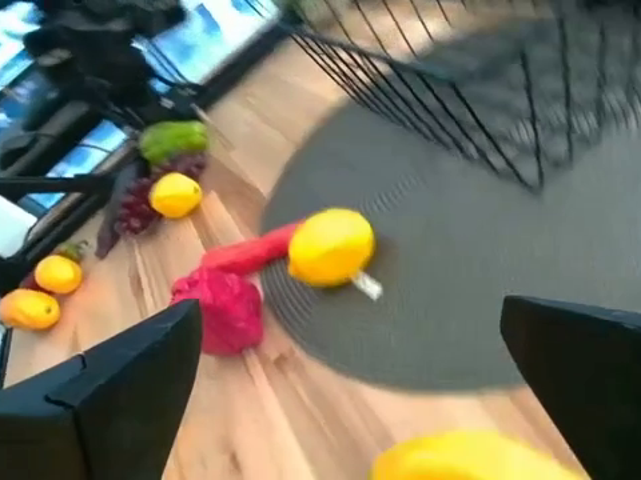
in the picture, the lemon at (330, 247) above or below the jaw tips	Above.
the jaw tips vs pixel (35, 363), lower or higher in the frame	Higher.
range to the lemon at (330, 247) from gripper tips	21 cm.
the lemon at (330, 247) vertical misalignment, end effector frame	6 cm down.
